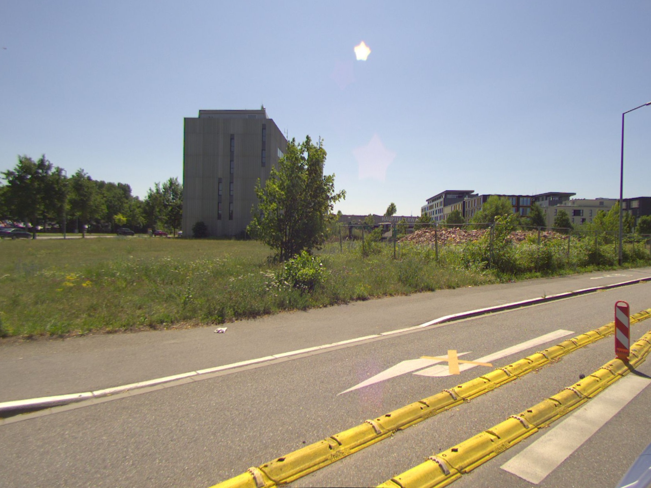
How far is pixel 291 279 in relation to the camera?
9.35m

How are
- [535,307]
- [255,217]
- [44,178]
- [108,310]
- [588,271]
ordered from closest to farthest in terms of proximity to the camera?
[108,310]
[535,307]
[255,217]
[588,271]
[44,178]

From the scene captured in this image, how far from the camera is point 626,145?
21335 millimetres

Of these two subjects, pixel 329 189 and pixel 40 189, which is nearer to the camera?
pixel 329 189

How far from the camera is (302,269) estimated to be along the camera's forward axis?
9.47 metres

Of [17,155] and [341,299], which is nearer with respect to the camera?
[341,299]

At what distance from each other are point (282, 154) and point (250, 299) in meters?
11.1

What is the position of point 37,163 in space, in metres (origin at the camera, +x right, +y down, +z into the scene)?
(-35.91, -9.66, 51.88)

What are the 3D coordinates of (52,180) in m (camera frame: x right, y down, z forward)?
(-34.75, -7.77, 52.88)

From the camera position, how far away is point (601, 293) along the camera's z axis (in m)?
11.3

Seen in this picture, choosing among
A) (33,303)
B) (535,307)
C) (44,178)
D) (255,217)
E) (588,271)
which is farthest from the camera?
(44,178)

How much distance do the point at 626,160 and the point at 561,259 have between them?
8.58 meters

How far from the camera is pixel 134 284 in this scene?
948 centimetres

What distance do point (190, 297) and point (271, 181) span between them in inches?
364

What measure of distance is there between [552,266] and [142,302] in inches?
630

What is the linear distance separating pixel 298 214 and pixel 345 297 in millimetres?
7810

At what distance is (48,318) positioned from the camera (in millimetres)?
5872

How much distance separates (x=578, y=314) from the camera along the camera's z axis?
804 cm

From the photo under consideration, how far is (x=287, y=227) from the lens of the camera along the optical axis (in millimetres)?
17062

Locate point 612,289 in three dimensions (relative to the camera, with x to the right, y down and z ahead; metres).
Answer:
(9.11, 1.39, 12.45)

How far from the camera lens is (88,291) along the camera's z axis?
330 inches

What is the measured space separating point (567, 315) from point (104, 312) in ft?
27.9

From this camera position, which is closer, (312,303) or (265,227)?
(312,303)
